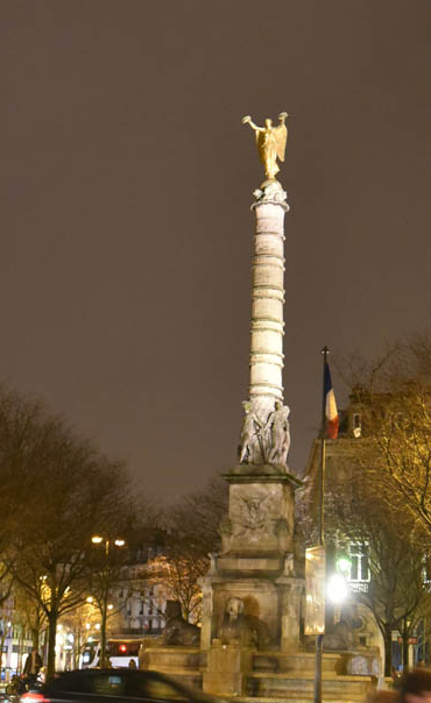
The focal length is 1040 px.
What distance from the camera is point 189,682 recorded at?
29555mm

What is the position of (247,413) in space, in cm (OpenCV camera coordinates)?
(107, 208, 3463)

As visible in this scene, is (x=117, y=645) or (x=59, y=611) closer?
(x=59, y=611)

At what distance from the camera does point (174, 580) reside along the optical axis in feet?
221

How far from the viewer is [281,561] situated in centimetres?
3203

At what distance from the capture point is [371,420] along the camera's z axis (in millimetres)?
33677

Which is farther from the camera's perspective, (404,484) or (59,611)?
(59,611)

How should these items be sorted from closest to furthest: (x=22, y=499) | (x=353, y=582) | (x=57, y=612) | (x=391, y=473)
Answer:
1. (x=391, y=473)
2. (x=22, y=499)
3. (x=57, y=612)
4. (x=353, y=582)

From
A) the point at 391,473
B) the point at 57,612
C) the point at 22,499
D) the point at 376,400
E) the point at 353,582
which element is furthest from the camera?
the point at 353,582

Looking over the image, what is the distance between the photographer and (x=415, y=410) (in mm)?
28729

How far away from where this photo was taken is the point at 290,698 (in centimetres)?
2766

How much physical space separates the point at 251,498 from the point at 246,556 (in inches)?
72.3

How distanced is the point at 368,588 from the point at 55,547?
1895 centimetres

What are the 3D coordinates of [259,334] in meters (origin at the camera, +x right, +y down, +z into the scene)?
(1.50, -0.58, 35.51)

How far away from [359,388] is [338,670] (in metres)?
8.34

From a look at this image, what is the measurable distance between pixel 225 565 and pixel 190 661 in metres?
3.07

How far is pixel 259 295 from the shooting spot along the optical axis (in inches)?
1415

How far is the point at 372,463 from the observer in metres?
34.5

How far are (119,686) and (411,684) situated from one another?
10.2 meters

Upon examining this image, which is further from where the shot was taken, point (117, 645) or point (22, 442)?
point (117, 645)

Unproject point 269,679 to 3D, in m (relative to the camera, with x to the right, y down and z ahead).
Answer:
(1.49, 9.04, 28.65)

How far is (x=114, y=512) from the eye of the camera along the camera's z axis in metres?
52.1

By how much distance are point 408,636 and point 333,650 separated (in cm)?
2489
